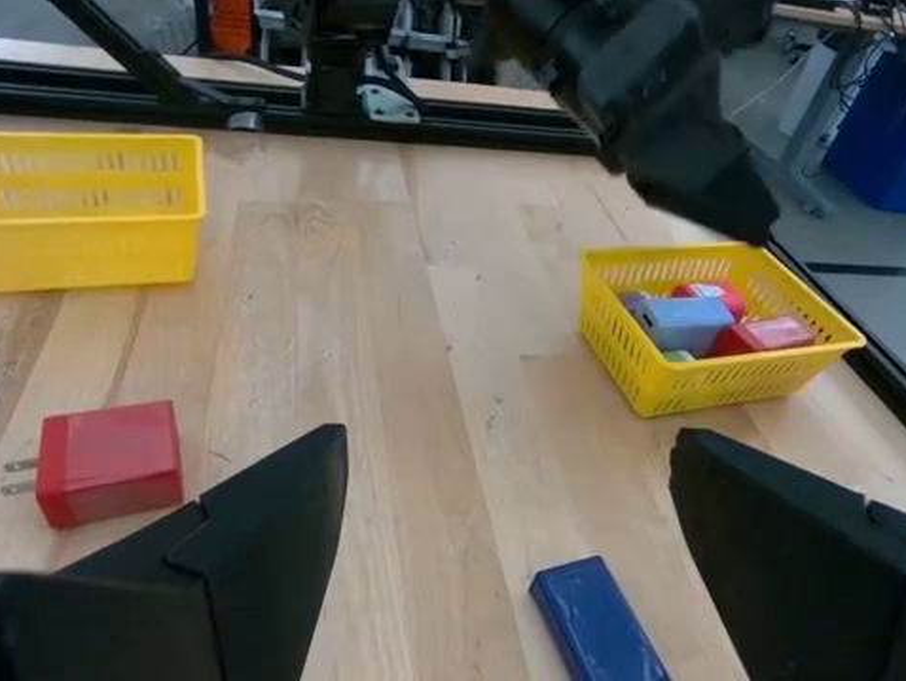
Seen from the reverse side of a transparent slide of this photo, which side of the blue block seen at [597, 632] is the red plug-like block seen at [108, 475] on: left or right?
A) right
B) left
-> A
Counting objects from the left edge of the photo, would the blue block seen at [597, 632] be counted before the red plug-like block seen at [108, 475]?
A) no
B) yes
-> A
